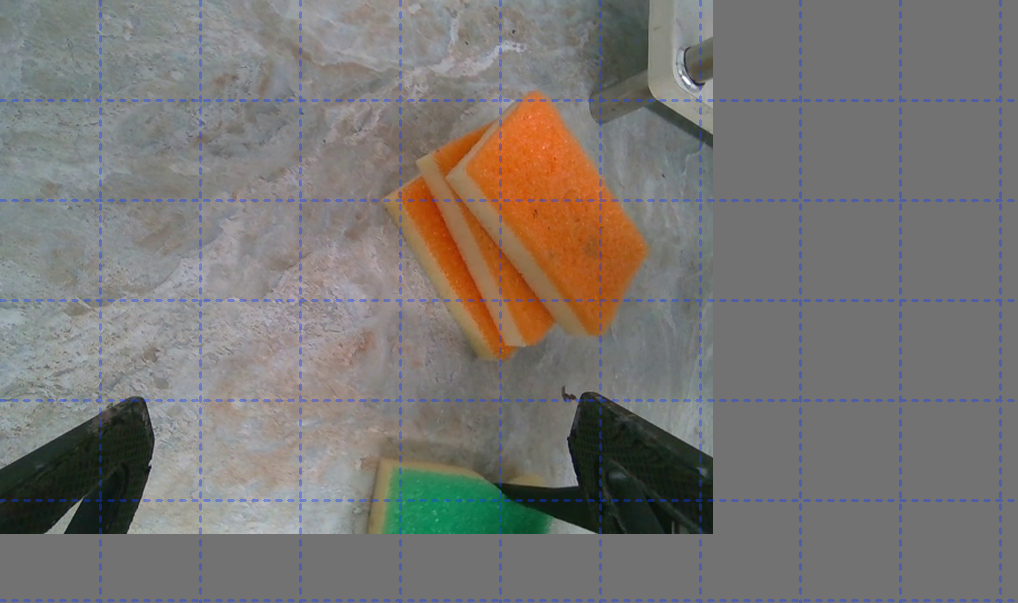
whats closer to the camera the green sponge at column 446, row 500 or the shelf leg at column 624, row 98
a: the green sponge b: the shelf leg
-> a
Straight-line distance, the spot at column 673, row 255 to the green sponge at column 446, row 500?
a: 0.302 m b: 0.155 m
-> a
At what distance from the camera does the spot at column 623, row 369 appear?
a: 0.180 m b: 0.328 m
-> b
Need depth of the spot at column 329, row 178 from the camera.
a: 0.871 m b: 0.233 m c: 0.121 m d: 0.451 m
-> b
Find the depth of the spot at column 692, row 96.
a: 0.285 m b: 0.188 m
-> a
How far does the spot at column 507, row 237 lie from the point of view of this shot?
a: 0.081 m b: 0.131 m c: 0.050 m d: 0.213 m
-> d
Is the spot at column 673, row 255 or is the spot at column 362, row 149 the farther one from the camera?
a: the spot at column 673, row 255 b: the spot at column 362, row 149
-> a
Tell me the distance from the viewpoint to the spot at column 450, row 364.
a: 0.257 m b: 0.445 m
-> a
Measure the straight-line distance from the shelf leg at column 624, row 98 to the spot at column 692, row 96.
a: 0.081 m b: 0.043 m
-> b
